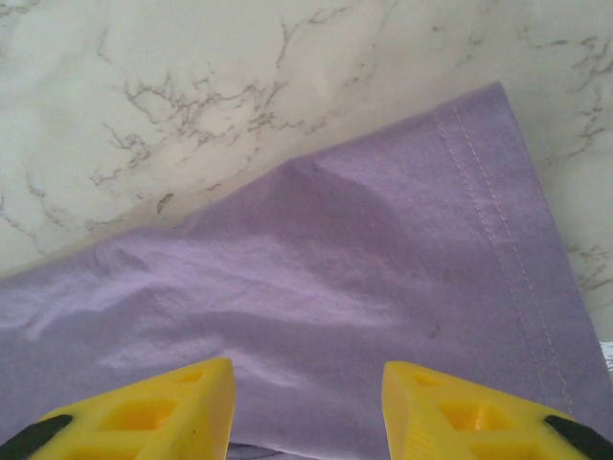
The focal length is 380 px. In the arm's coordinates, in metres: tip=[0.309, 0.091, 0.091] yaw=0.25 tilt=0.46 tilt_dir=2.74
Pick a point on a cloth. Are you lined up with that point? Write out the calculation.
Cloth: at (335, 279)
Where the gripper would land: (374, 292)
Gap right in the picture ≈ -0.016 m
Gap up in the picture ≈ 0.005 m
Picture right, in the arm's axes = (cos(yaw), sin(yaw)) = (cos(0.25), sin(0.25)) = (0.969, 0.247)
Picture up, in the arm's axes = (-sin(yaw), cos(yaw)) = (-0.247, 0.969)
Move = gap right × picture right + gap up × picture up = -0.016 × (0.969, 0.247) + 0.005 × (-0.247, 0.969) = (-0.017, 0.001) m
New position = tip + move = (0.309, 0.091) + (-0.017, 0.001) = (0.292, 0.092) m
Distance to move = √((-0.017)² + 0.001²) = 0.017 m
Lined up (within 0.02 m)? 0.017 < 0.02, so yes
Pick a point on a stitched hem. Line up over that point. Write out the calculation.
Stitched hem: at (498, 145)
Where the gripper would land: (374, 292)
Gap right in the picture ≈ 0.043 m
Gap up in the picture ≈ 0.059 m
Picture right, in the arm's axes = (cos(yaw), sin(yaw)) = (cos(0.25), sin(0.25)) = (0.969, 0.247)
Picture up, in the arm's axes = (-sin(yaw), cos(yaw)) = (-0.247, 0.969)
Move = gap right × picture right + gap up × picture up = 0.043 × (0.969, 0.247) + 0.059 × (-0.247, 0.969) = (0.027, 0.068) m
New position = tip + move = (0.309, 0.091) + (0.027, 0.068) = (0.336, 0.159) m
Distance to move = √(0.027² + 0.068²) = 0.073 m
Already lined up (within 0.02 m)? 0.073 ≥ 0.02, so no
